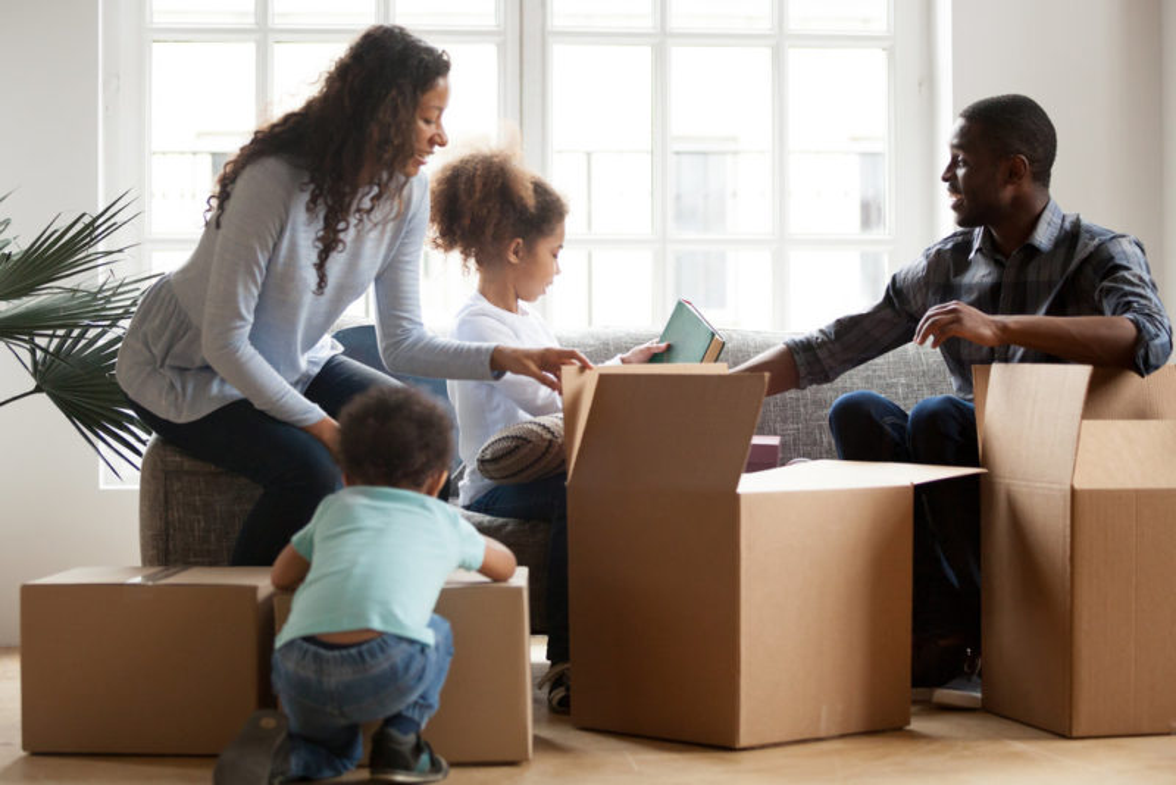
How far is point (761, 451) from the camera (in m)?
5.145
